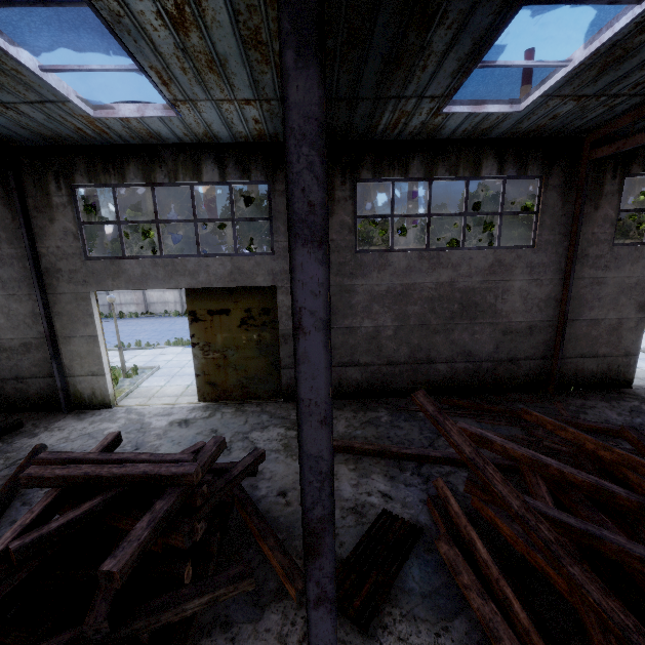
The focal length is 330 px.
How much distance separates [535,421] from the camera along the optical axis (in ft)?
24.4

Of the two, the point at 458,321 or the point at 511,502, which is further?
the point at 458,321

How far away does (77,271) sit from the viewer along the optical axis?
9.76 m

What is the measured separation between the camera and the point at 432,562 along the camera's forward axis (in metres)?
5.31

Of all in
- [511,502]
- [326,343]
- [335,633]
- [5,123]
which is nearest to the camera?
[326,343]

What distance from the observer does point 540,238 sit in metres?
10.0

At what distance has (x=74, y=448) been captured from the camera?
8.68 meters

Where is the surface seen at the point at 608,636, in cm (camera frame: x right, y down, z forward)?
(313, 343, 357)

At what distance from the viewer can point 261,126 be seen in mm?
8275

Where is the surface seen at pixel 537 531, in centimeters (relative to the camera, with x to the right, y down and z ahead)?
(276, 268, 418)

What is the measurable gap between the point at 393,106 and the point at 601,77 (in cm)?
409

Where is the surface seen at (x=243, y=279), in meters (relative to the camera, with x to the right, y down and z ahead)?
(-2.40, -1.31, 9.99)

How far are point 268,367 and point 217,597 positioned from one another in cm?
706

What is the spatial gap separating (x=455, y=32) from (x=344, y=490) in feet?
28.0

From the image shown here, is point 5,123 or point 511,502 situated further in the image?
point 5,123

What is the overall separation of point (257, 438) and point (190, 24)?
8.61 meters

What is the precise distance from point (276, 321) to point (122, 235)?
5133 millimetres

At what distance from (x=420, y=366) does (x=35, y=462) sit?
9.67m

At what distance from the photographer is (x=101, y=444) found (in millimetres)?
6041

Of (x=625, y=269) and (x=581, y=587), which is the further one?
(x=625, y=269)

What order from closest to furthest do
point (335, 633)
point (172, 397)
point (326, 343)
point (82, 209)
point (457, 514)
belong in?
point (326, 343) → point (335, 633) → point (457, 514) → point (172, 397) → point (82, 209)

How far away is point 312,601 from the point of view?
2.65 m

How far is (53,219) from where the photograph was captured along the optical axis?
942 cm
